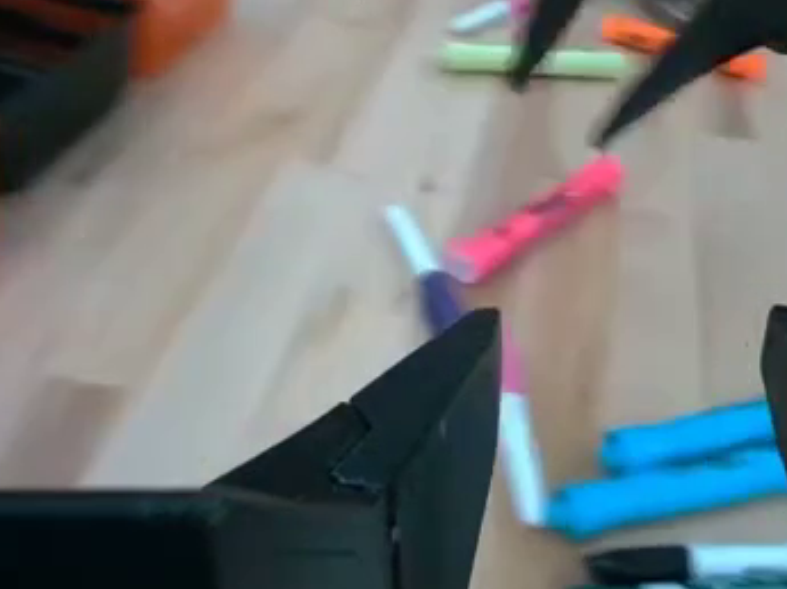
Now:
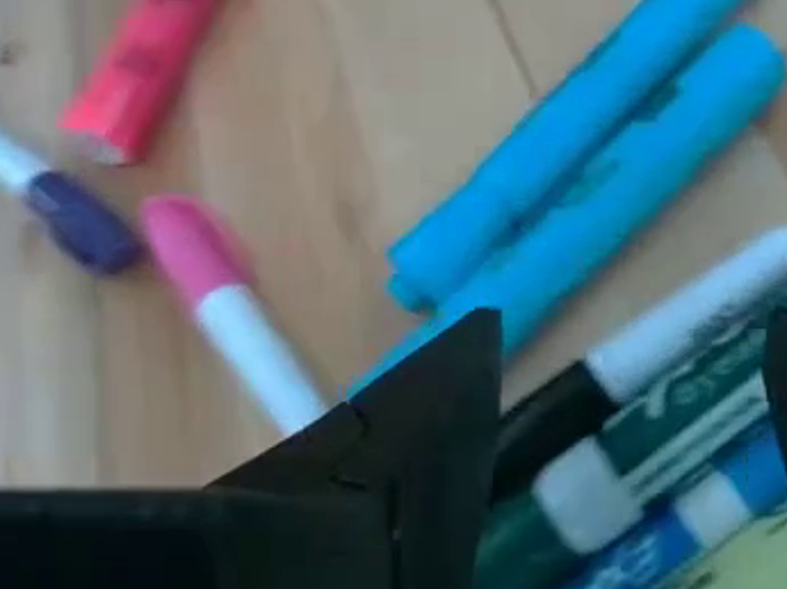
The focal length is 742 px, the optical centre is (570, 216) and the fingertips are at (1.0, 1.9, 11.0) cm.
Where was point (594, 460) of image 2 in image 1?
out of view
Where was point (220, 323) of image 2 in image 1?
[508, 411]
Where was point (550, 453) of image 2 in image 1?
[653, 578]
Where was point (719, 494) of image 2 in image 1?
out of view
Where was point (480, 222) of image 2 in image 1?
[665, 448]
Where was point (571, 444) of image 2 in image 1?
[666, 580]
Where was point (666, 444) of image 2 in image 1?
out of view
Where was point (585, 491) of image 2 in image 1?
out of view
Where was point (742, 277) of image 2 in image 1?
[779, 558]
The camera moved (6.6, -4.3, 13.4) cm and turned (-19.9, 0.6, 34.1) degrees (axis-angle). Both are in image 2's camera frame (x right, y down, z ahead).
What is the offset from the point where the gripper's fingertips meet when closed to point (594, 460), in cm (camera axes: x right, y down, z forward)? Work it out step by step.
Match in image 1: out of view, so can't triangulate
Depth ≈ 13.0 cm
Right of the camera = (x − centre x) × depth ÷ focal length = (594 − 570) × 13.0 ÷ 742 = 0.4 cm
Down from the camera = (y − centre y) × depth ÷ focal length = (460 − 216) × 13.0 ÷ 742 = 4.3 cm
Offset = (right, down, depth) − fingertips = (0.4, 4.3, 13.0) − (1.0, 1.9, 11.0) = (-0.6, 2.4, 2.0) cm
Between the fingers? no
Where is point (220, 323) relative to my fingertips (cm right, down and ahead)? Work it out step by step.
Match in image 1: (508, 411)
Lens distortion: small
Corrected for the turn = (508, 411) rotated by (19.9, -0.6, -34.1) degrees = (545, 167)
Shift in x = 545 − 220 = 325 px
Pixels from centre = 545 − 570 = -25 px
Depth = (focal length × move right − pixels from centre × move ahead) ÷ shift = (742 × 6.6 − (-25) × 13.4) ÷ 325 = (4897.2 − (-335)) ÷ 325 = 5232.2 ÷ 325 = 16.1 cm
Right of the camera = (x − centre x) × depth ÷ focal length = (220 − 570) × 16.1 ÷ 742 = -7.6 cm
Down from the camera = (y − centre y) × depth ÷ focal length = (323 − 216) × 16.1 ÷ 742 = 2.3 cm
Offset = (right, down, depth) − fingertips = (-7.6, 2.3, 16.1) − (1.0, 1.9, 11.0) = (-8.6, 0.4, 5.1) cm
Between the fingers? no
